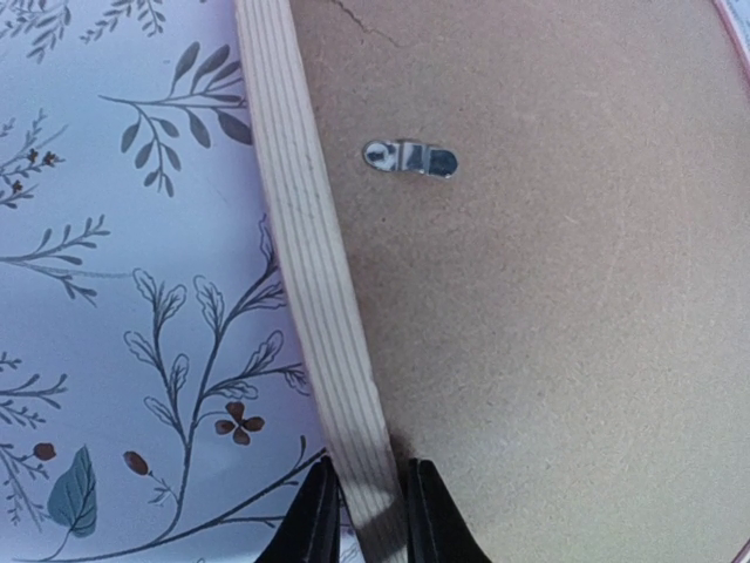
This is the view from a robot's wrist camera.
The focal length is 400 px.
The small metal turn clip seen at x=383, y=155: lateral and vertical shift needed to align the TCP? Measure in centimetres.
Answer:
right by 0.3 centimetres and up by 7.2 centimetres
Would the hand remain short of the small metal turn clip seen at x=383, y=155 following a 9 centimetres forward move along its axis? (yes/no)
Answer:
no
